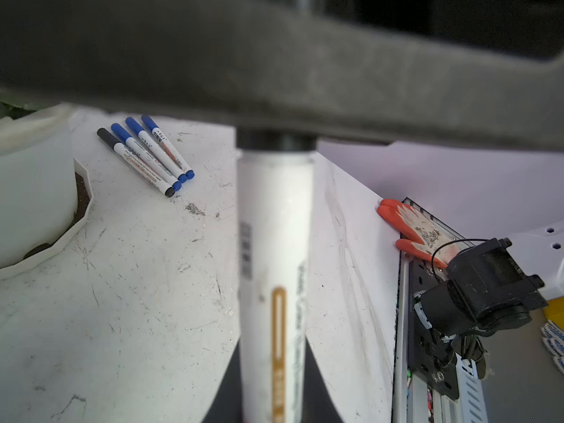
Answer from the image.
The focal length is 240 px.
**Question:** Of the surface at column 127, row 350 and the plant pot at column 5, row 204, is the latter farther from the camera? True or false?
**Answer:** false

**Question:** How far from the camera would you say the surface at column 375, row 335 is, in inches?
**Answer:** approx. 13.0 inches

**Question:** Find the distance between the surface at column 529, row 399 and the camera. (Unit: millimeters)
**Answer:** approx. 380 millimeters

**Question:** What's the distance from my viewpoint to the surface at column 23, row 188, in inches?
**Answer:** approx. 6.4 inches

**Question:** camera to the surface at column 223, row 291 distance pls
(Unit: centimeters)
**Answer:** approx. 27.5 centimeters

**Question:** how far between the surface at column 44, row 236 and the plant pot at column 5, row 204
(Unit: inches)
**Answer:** approx. 2.2 inches

